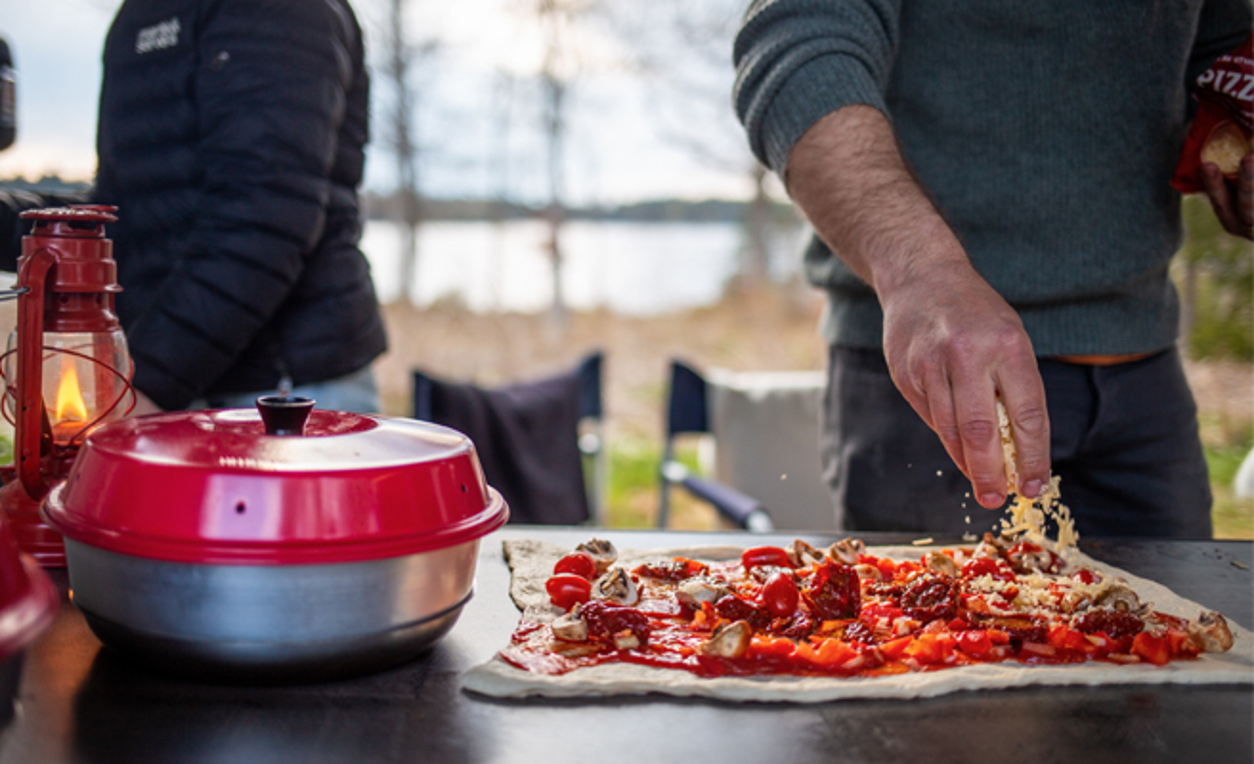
At full length, the red omnia oven lid at (274, 489) measures close to 249 mm.
The overall length of the metal pot at (274, 539) works out to 245 mm.
In camera coordinates, the red omnia oven lid at (274, 489) has a depth of 685 mm.
The distance from the camera to the red pizza flour package at (1220, 119) is 1123 mm.
